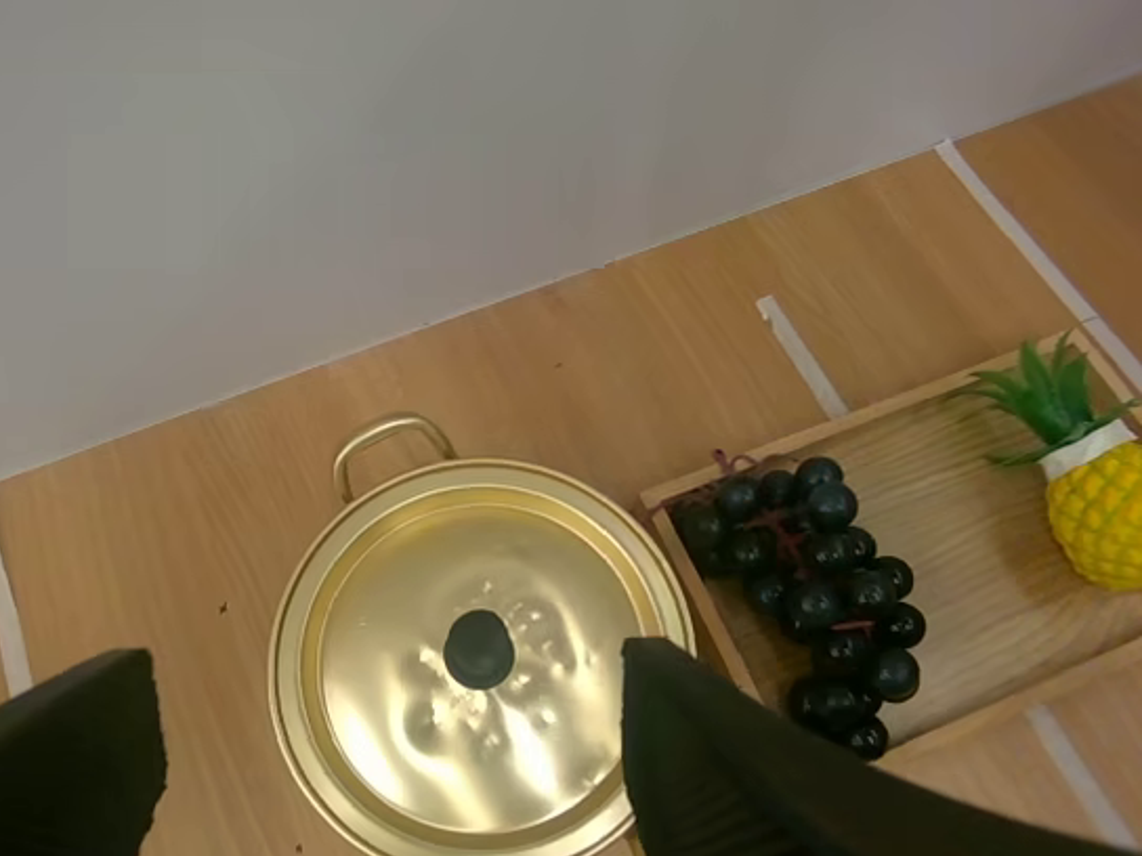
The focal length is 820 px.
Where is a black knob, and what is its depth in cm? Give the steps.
Position in the image: (477, 649)
Edge pixels: (443, 649), (513, 649)
Apparent span = 513 - 443 = 70 px
Actual span ≈ 2.7 cm
Distance = focal length × actual span / apparent span = 820 × 2.7 / 70 = 31.6 cm
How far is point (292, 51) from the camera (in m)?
0.296
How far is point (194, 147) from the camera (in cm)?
31.5
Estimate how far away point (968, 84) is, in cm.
47.6
